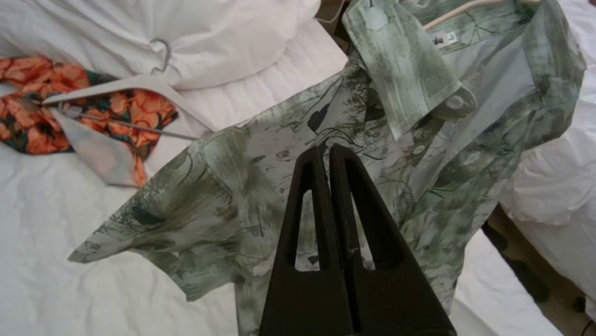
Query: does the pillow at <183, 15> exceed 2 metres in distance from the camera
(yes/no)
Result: no
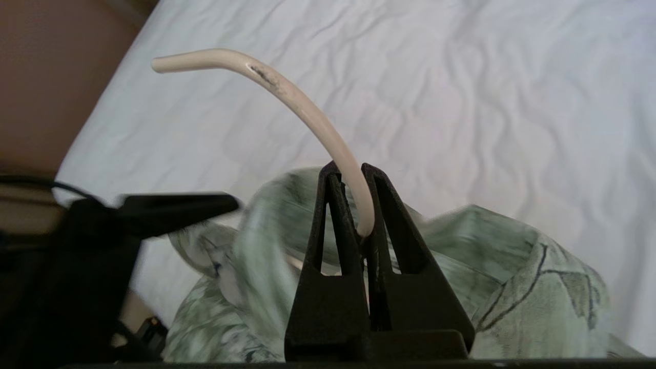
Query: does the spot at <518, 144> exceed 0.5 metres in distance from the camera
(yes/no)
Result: no
